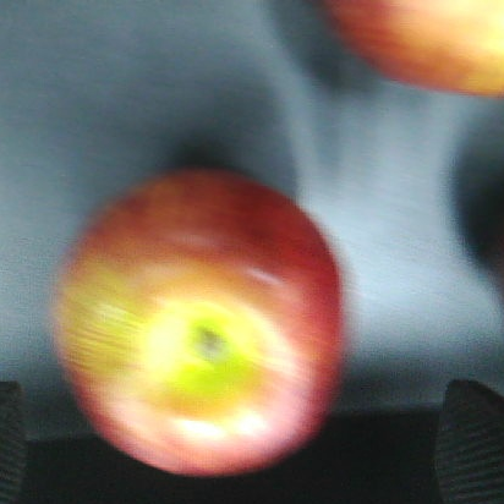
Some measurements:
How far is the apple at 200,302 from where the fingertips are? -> Approx. 2.6 centimetres
